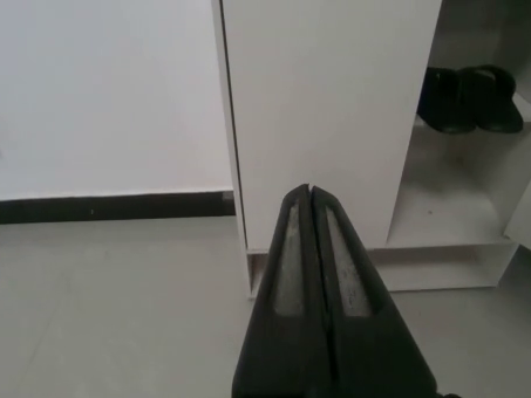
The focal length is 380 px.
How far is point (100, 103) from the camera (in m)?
0.884
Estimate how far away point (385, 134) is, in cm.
61.0
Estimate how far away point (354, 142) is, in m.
0.618
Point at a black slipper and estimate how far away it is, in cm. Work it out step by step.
Location: (487, 81)
Edges: (464, 106), (512, 96)
Span in the image = √((512 − 464)² + (106 − 96)²) = 49 px
Actual span ≈ 9.5 cm
Distance from the camera = focal length × actual span / span in the image = 380 × 9.5 / 49 = 73.7 cm
